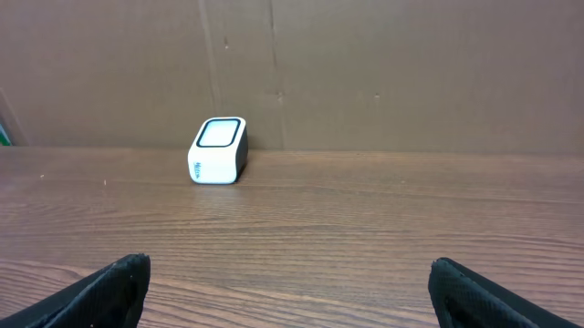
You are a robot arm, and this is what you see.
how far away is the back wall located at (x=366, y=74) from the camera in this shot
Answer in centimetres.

56.5

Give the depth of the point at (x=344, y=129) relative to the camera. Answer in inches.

24.5

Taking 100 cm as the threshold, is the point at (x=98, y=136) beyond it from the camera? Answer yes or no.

No.

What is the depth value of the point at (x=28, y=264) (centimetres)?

37.9

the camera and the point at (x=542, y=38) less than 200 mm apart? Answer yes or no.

No.

